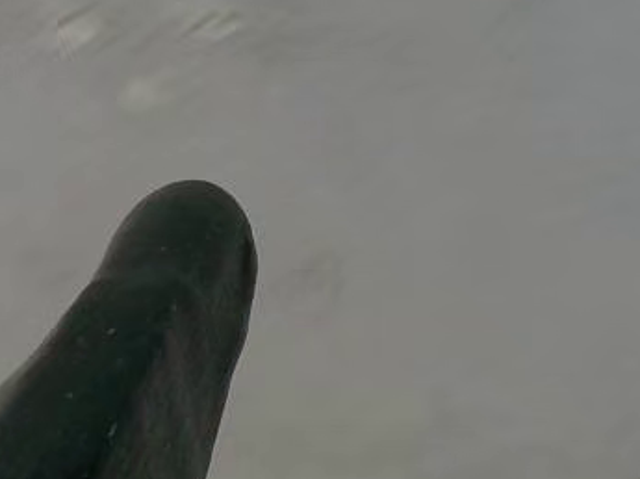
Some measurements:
### Find the distance between the spot at x=39, y=403 and the camera.
roughly 64mm

### For the log: distance between the spot at x=71, y=476 and the spot at x=453, y=364?
roughly 250mm

### Camera distance of the spot at x=71, y=476?
roughly 59mm

### Looking at this photo, what's the depth of the spot at x=132, y=349?
roughly 69mm

